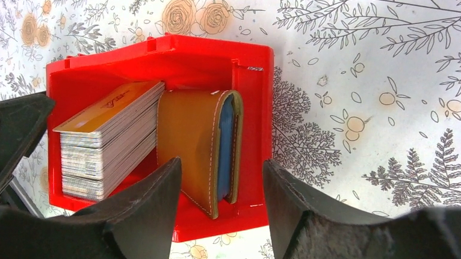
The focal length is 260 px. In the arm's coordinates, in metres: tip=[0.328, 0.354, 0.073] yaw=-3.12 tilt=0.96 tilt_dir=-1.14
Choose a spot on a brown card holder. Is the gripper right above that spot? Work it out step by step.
Brown card holder: pixel (200, 146)
Spot straight below the gripper: (228, 161)
Gap right in the picture ≈ -0.020 m
Gap up in the picture ≈ 0.008 m
Picture right, in the arm's axes = (cos(yaw), sin(yaw)) = (cos(-3.12), sin(-3.12)) = (-1.000, -0.022)
Picture up, in the arm's axes = (-sin(yaw), cos(yaw)) = (0.022, -1.000)
Move = gap right * picture right + gap up * picture up = -0.020 * (-1.000, -0.022) + 0.008 * (0.022, -1.000) = (0.020, -0.008) m
Target = tip + move = (0.328, 0.354) + (0.020, -0.008) = (0.348, 0.346) m
Distance to move = sqrt(0.020^2 + (-0.008)^2) = 0.022 m
Lined up (within 0.02 m)? 0.022 >= 0.02, so no
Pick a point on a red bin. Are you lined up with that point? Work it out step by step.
Red bin: pixel (163, 50)
Spot straight below the gripper: (228, 161)
Gap right in the picture ≈ -0.028 m
Gap up in the picture ≈ 0.065 m
Picture right, in the arm's axes = (cos(yaw), sin(yaw)) = (cos(-3.12), sin(-3.12)) = (-1.000, -0.022)
Picture up, in the arm's axes = (-sin(yaw), cos(yaw)) = (0.022, -1.000)
Move = gap right * picture right + gap up * picture up = -0.028 * (-1.000, -0.022) + 0.065 * (0.022, -1.000) = (0.029, -0.064) m
Target = tip + move = (0.328, 0.354) + (0.029, -0.064) = (0.357, 0.290) m
Distance to move = sqrt(0.029^2 + (-0.064)^2) = 0.070 m
Lined up (within 0.02 m)? 0.070 >= 0.02, so no
